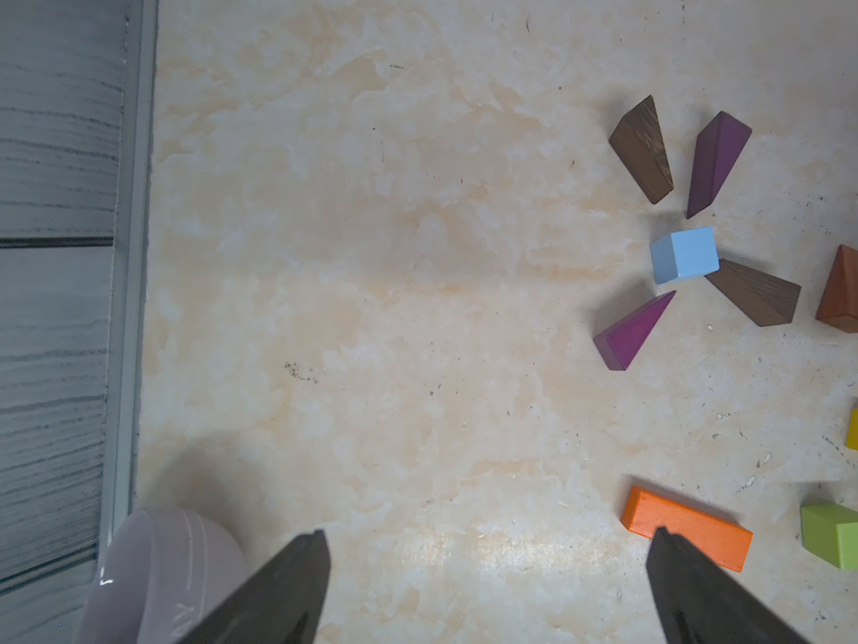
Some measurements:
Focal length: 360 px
pre-approach gripper alignment for the light-blue cube at (686, 258) ... Right 14 centimetres and up 2 centimetres
L/R offset from the jaws to the orange bar at (718, 538) ... Right 17 centimetres
jaw tips to the orange bar at (718, 538) forward along the tool axis ... 11 centimetres
end effector to the light-blue cube at (686, 258) axial ... 18 centimetres
